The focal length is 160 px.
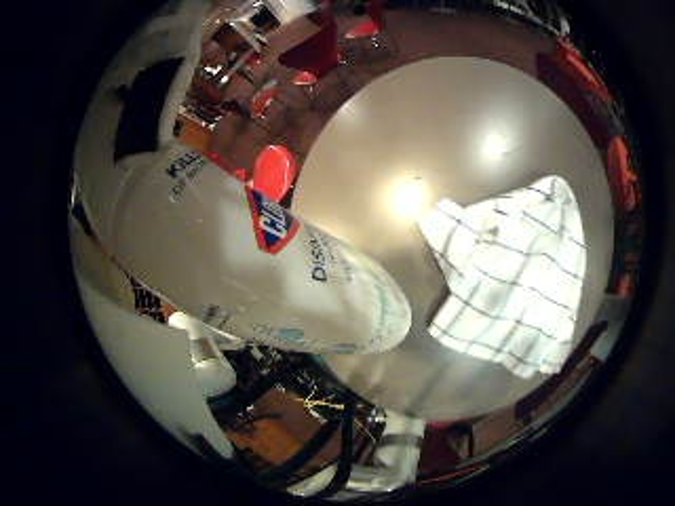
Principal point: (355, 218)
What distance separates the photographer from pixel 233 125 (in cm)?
246.4

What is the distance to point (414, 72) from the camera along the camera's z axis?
0.344 metres

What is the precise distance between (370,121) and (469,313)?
429 millimetres

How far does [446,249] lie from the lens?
0.687ft

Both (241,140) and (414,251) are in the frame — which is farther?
(241,140)

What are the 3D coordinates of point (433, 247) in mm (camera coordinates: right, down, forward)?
(113, 58, 227)

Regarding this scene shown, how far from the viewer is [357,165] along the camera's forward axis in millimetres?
333

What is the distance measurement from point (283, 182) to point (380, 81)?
2.492 ft

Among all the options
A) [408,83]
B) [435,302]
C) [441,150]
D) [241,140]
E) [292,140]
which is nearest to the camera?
[435,302]

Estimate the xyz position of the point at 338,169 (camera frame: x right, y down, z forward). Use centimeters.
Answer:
(-4.7, -9.0, 34.7)

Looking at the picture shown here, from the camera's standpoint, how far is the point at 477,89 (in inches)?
10.84

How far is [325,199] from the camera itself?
0.341 m

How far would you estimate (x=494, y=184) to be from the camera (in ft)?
0.753

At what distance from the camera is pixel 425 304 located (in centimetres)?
23.0

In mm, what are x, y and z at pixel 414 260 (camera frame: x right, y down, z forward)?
(93, 85, 254)

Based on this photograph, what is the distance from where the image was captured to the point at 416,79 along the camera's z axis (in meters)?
0.336

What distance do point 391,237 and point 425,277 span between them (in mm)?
90

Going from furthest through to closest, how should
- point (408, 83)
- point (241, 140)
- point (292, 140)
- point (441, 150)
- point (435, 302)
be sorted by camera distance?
1. point (241, 140)
2. point (292, 140)
3. point (408, 83)
4. point (441, 150)
5. point (435, 302)

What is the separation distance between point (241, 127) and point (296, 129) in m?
1.665

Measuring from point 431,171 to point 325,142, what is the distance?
26.2 centimetres

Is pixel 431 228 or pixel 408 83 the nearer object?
pixel 431 228

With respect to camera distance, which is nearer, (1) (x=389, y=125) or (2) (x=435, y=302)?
(2) (x=435, y=302)

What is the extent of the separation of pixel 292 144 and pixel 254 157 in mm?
688
